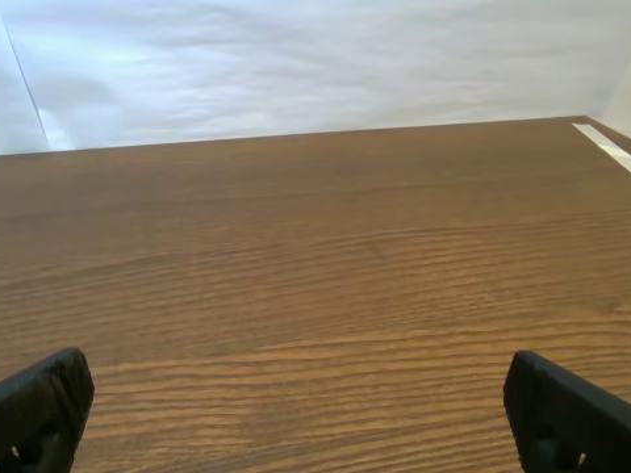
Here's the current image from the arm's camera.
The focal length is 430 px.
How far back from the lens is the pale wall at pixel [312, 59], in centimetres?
56.9

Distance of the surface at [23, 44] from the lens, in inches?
19.5

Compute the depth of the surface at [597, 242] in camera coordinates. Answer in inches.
16.6

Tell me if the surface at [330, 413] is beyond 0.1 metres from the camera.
Yes

